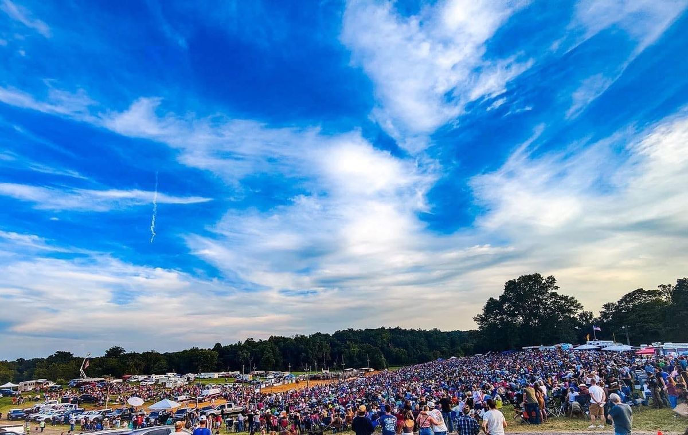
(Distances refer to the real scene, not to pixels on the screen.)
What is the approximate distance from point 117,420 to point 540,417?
3374cm

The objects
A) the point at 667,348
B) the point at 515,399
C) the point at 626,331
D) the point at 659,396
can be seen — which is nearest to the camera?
the point at 659,396

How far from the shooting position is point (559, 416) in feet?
54.9

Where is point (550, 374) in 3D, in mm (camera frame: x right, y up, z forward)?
(13426, -10186, 27281)

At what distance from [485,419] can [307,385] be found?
68.4 meters

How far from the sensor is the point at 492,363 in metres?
45.2

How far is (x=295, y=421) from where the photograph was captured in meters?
21.9

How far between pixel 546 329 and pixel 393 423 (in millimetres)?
78403

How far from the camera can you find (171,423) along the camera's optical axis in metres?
29.6

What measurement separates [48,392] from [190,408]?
3816 cm

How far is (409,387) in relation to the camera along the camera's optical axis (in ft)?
103

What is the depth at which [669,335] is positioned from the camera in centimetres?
7150

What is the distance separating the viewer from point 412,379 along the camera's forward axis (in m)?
44.0

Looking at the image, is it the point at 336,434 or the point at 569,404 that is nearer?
the point at 569,404

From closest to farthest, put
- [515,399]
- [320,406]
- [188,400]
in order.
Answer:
[515,399], [320,406], [188,400]

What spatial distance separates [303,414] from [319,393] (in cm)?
2036

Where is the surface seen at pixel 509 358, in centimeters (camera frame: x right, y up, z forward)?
(1993, -1697, 5044)

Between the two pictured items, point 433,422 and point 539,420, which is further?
point 539,420

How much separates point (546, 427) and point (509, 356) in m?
45.0

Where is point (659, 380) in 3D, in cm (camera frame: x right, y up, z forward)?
(1203, -623, 1603)

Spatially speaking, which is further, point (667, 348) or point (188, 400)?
point (188, 400)

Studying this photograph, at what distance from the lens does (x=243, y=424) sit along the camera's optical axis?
89.6 ft

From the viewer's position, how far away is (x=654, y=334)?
2931 inches
